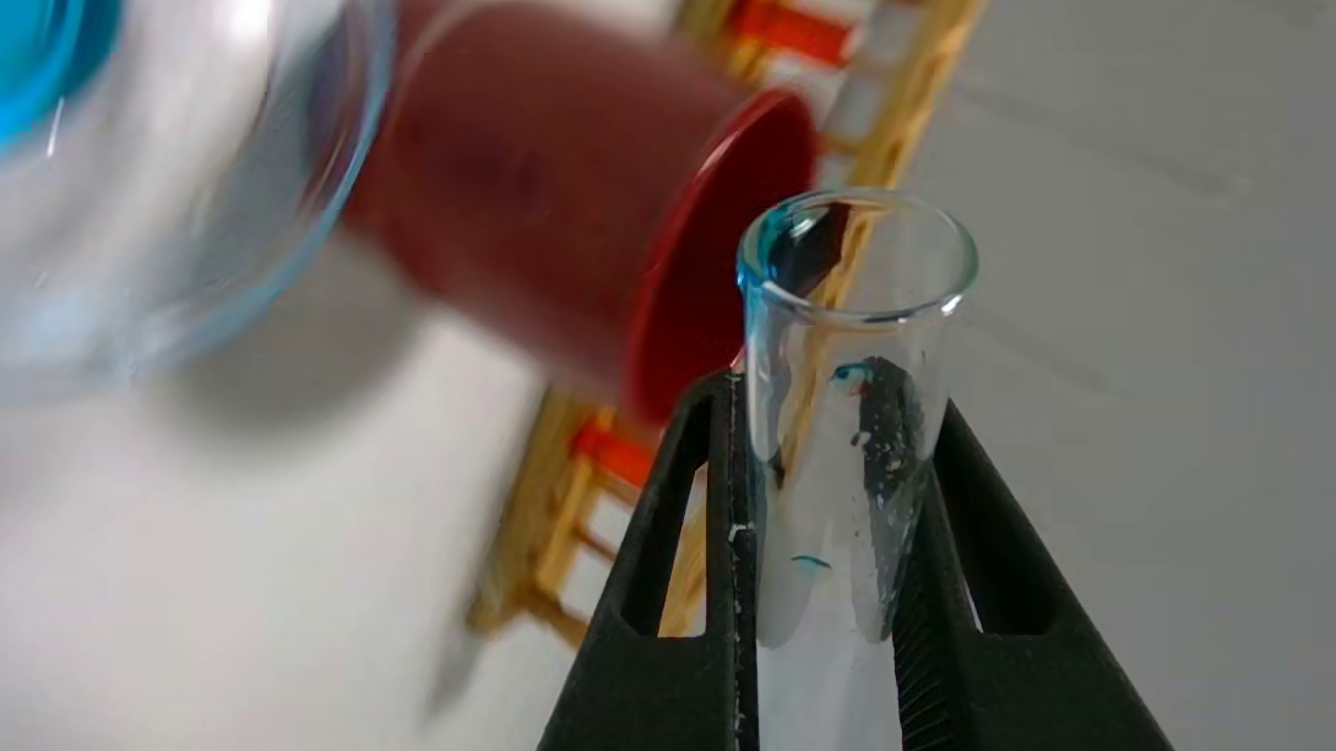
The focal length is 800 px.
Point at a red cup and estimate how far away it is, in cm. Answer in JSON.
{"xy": [576, 168], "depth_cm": 14.2}
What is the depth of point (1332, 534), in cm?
43.2
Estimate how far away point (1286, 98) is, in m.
0.409
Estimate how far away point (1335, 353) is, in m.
0.419
